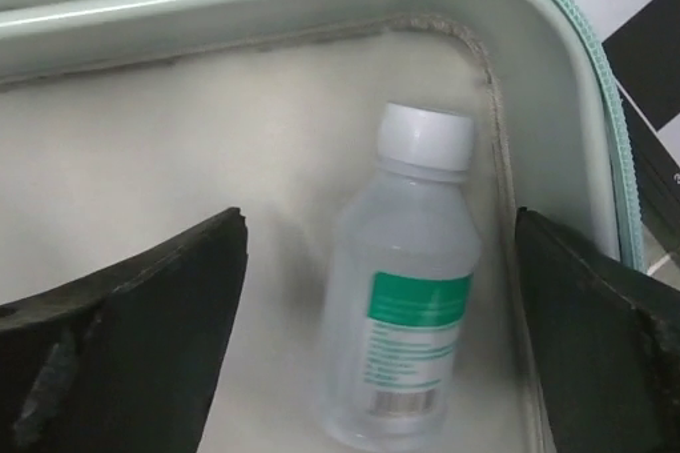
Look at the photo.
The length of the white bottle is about 3.8 inches.
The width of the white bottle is 1.6 inches.
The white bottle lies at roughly 5.6 inches from the camera.
